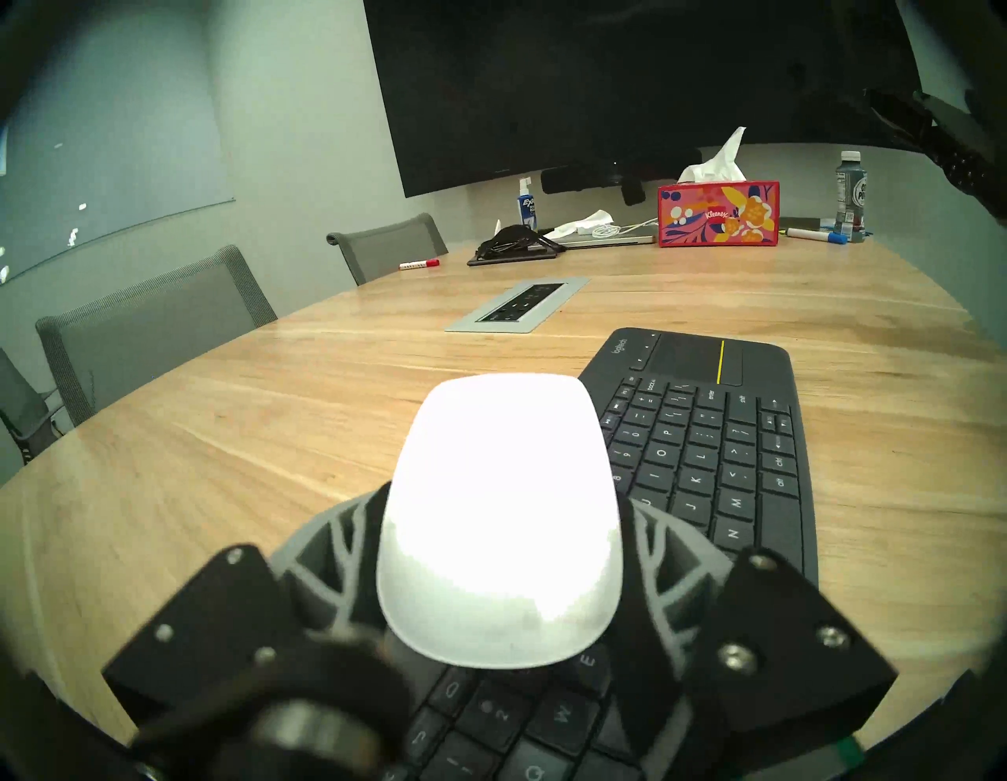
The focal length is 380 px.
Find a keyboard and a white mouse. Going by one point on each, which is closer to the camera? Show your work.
Keyboard: pixel (697, 413), depth ~ 21.1 cm
White mouse: pixel (501, 543), depth ~ 9.2 cm
Depths: 9.2 < 21.1
Closer: white mouse
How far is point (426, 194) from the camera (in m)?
1.526
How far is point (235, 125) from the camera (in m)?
1.827
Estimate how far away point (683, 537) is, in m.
0.086
